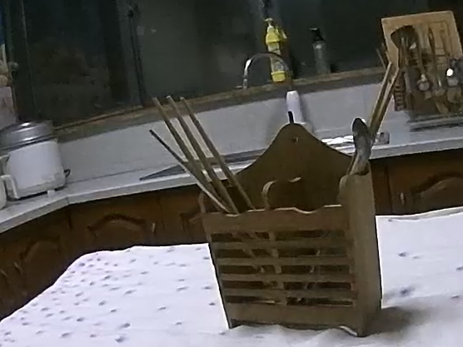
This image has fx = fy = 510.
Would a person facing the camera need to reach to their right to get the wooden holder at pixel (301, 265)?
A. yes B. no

B.

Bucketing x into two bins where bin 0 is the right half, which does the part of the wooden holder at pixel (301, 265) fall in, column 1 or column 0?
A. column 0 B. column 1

A.

